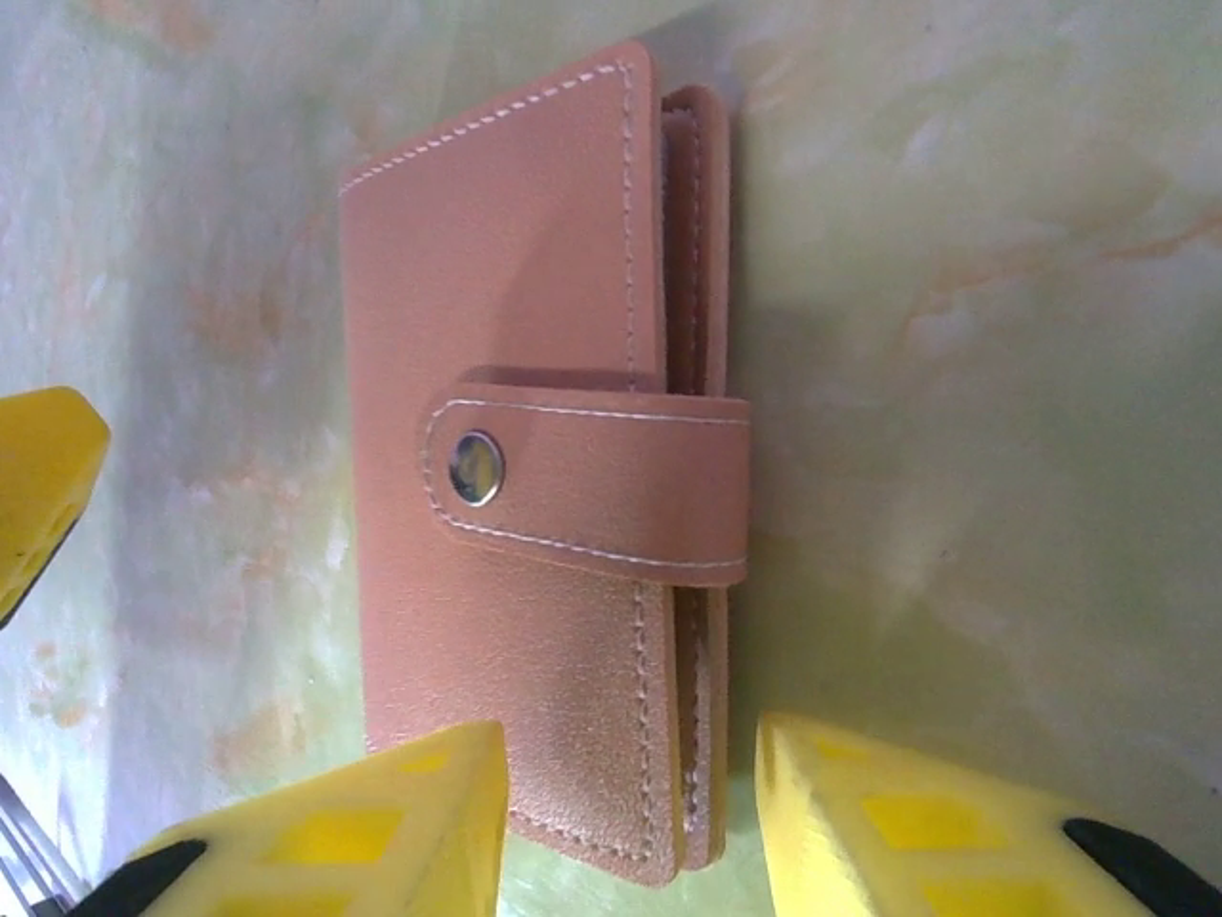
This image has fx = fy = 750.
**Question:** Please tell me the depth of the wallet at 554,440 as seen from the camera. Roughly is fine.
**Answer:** About 0.09 m

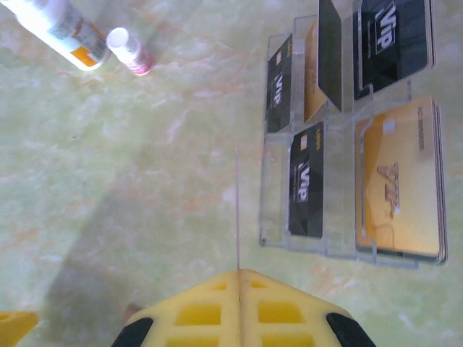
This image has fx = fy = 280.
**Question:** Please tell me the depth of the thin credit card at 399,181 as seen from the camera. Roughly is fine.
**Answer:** About 0.16 m

